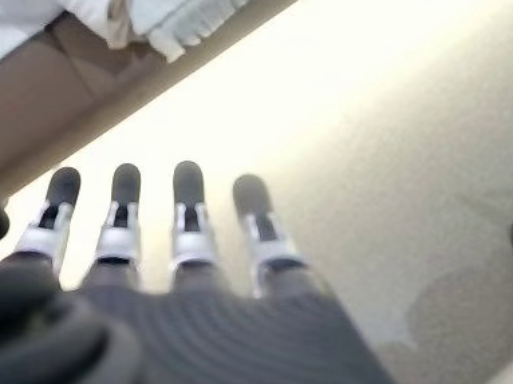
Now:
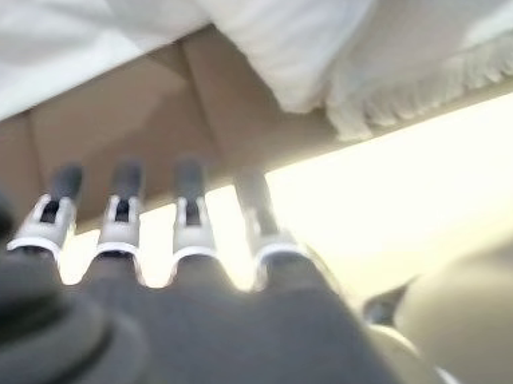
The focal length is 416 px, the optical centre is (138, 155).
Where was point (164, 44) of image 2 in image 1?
[38, 31]
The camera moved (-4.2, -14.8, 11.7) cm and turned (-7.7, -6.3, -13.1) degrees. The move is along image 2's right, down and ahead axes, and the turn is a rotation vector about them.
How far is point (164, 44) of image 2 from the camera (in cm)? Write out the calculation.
In image 1: (38, 31)
Lens distortion: small
Corrected for the turn = (38, 31) rotated by (7.7, 6.3, 13.1) degrees = (119, -45)
Shift in y = -45 - 44 = -89 px
Pixels from centre = -45 - 155 = -200 px
Depth = (focal length * move down - pixels from centre * move ahead) / shift = (416 * (-14.8) - (-200) * 11.7) / (-89) = (-6156.8 - (-2340)) / (-89) = -3816.8 / (-89) = 42.9 cm
